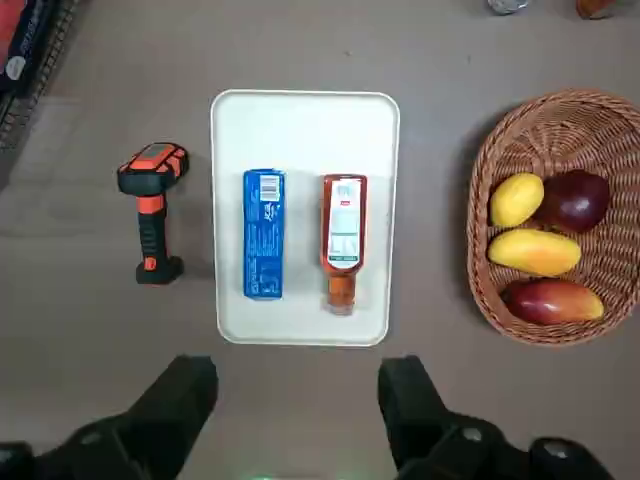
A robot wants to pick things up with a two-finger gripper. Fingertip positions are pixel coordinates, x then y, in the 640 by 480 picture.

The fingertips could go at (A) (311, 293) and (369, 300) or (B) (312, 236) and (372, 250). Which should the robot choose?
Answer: B

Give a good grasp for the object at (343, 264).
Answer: [[314, 245], [370, 247]]

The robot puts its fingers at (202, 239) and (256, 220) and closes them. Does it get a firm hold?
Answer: No

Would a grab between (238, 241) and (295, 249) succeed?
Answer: Yes

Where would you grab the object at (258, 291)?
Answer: [[241, 231], [292, 233]]

